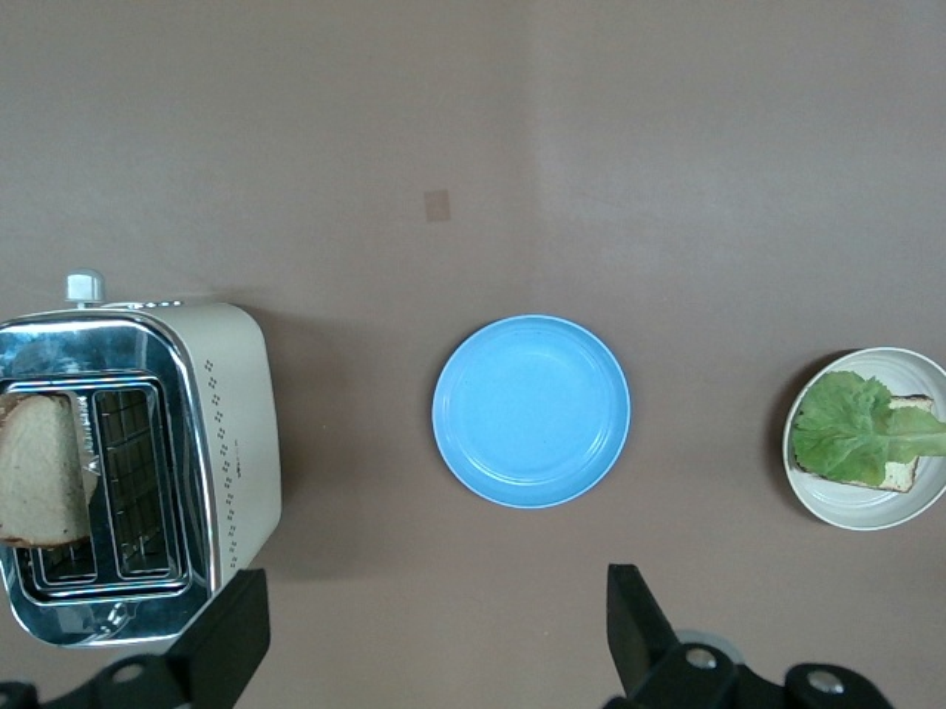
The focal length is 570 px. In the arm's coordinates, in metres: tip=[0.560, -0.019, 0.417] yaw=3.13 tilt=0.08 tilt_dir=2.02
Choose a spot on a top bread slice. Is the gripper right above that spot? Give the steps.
Top bread slice: pixel (45, 510)
Spot straight below the gripper: (453, 360)
Gap right in the picture ≈ -0.278 m
Gap up in the picture ≈ -0.068 m
Picture right, in the arm's axes = (cos(yaw), sin(yaw)) = (cos(3.13), sin(3.13)) = (-1.000, 0.012)
Picture up, in the arm's axes = (-sin(yaw), cos(yaw)) = (-0.012, -1.000)
Move = gap right * picture right + gap up * picture up = -0.278 * (-1.000, 0.012) + (-0.068) * (-0.012, -1.000) = (0.279, 0.065) m
Goal = tip + move = (0.560, -0.019) + (0.279, 0.065) = (0.839, 0.046) m
Length of the move = sqrt(0.279^2 + 0.065^2) = 0.286 m
Lined up (within 0.02 m)? 0.286 >= 0.02, so no
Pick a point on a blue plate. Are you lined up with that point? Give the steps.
Blue plate: pixel (529, 398)
Spot straight below the gripper: (453, 360)
Gap right in the picture ≈ 0.076 m
Gap up in the picture ≈ -0.042 m
Picture right, in the arm's axes = (cos(yaw), sin(yaw)) = (cos(3.13), sin(3.13)) = (-1.000, 0.012)
Picture up, in the arm's axes = (-sin(yaw), cos(yaw)) = (-0.012, -1.000)
Move = gap right * picture right + gap up * picture up = 0.076 * (-1.000, 0.012) + (-0.042) * (-0.012, -1.000) = (-0.075, 0.043) m
Goal = tip + move = (0.560, -0.019) + (-0.075, 0.043) = (0.485, 0.024) m
Length of the move = sqrt((-0.075)^2 + 0.043^2) = 0.086 m
Lined up (within 0.02 m)? 0.086 >= 0.02, so no
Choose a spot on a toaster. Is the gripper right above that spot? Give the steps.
Toaster: pixel (166, 384)
Spot straight below the gripper: (453, 360)
Gap right in the picture ≈ -0.198 m
Gap up in the picture ≈ 0.013 m, after correcting for the viewing angle (in raw pixels, the point is below the landing spot)
Picture right, in the arm's axes = (cos(yaw), sin(yaw)) = (cos(3.13), sin(3.13)) = (-1.000, 0.012)
Picture up, in the arm's axes = (-sin(yaw), cos(yaw)) = (-0.012, -1.000)
Move = gap right * picture right + gap up * picture up = -0.198 * (-1.000, 0.012) + 0.013 * (-0.012, -1.000) = (0.198, -0.015) m
Goal = tip + move = (0.560, -0.019) + (0.198, -0.015) = (0.758, -0.034) m
Length of the move = sqrt(0.198^2 + (-0.015)^2) = 0.199 m
Lined up (within 0.02 m)? 0.199 >= 0.02, so no
